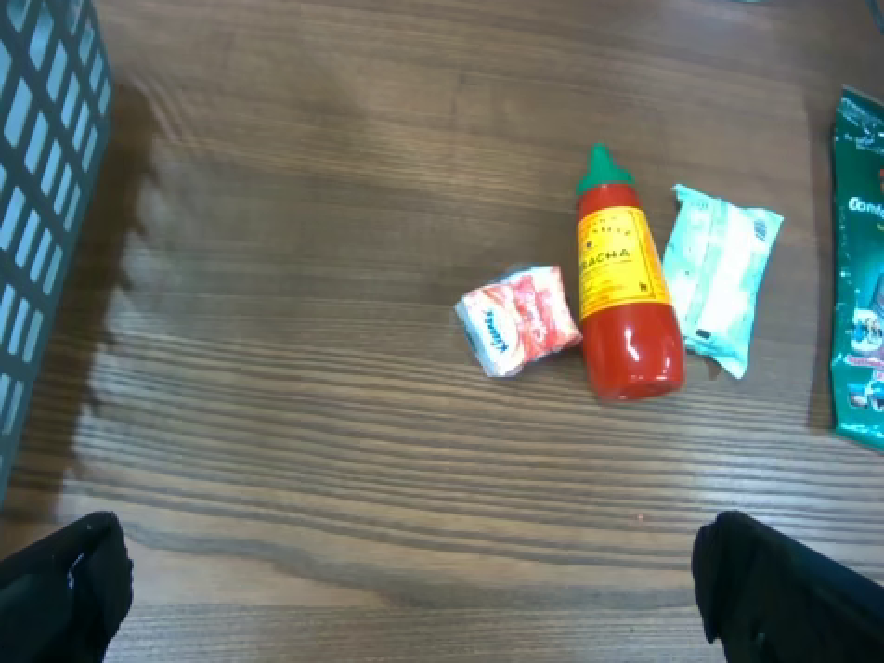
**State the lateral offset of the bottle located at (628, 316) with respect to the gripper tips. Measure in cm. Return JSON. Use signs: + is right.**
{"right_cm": 12.6}

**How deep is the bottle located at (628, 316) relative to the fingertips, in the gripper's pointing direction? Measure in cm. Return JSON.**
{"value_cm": 26.0}

